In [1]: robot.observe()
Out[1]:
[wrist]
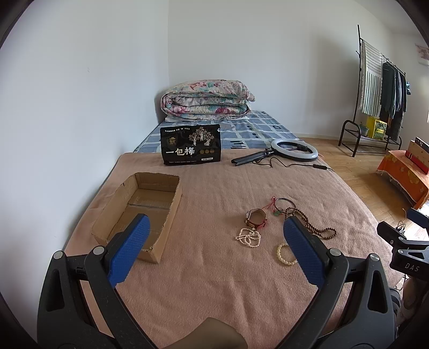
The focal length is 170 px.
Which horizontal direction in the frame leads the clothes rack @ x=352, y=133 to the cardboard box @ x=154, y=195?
Left.
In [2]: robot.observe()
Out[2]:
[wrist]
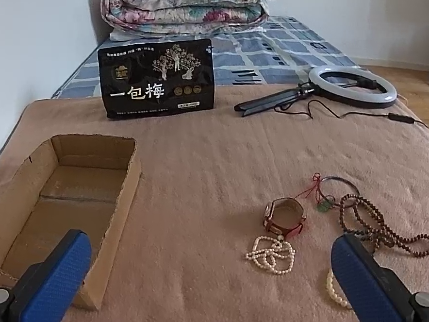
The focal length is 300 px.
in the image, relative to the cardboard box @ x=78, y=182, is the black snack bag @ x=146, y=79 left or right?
Right.
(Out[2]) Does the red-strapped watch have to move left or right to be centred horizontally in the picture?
Left.
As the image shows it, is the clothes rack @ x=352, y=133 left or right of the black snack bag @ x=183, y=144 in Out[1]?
Right.
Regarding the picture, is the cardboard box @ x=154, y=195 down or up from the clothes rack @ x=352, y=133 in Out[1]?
Down.
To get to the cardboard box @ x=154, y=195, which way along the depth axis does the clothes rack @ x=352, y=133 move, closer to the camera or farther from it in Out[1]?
Closer.
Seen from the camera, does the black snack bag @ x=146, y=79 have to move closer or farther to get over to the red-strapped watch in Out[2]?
Closer.
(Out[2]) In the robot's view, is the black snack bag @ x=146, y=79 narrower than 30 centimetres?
Yes.
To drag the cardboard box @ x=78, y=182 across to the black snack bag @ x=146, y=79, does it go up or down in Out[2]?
Up.
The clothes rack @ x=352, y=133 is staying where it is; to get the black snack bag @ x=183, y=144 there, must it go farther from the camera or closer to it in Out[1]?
Farther.
